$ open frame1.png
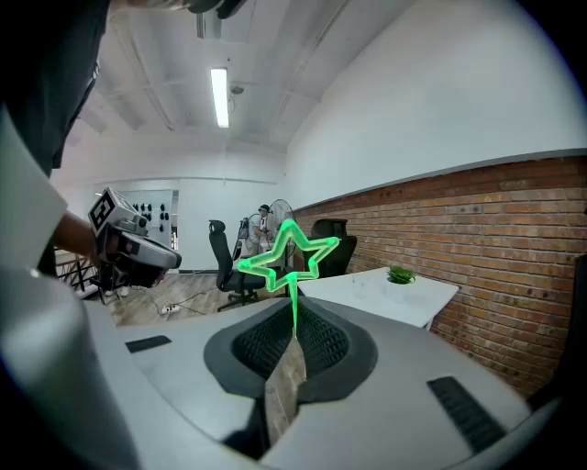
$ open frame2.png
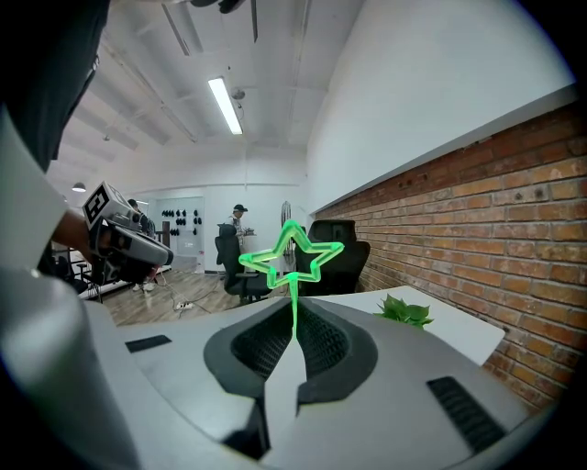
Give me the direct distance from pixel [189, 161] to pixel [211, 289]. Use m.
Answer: 3.33m
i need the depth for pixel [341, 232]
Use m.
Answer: 0.84m
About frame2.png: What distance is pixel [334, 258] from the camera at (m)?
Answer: 0.91m
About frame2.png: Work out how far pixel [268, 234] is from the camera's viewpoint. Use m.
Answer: 3.24m
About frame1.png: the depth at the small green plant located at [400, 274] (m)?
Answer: 0.52m
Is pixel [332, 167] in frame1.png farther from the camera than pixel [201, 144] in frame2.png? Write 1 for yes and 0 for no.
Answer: 0
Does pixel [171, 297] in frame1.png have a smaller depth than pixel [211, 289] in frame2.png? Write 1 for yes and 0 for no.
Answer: 1
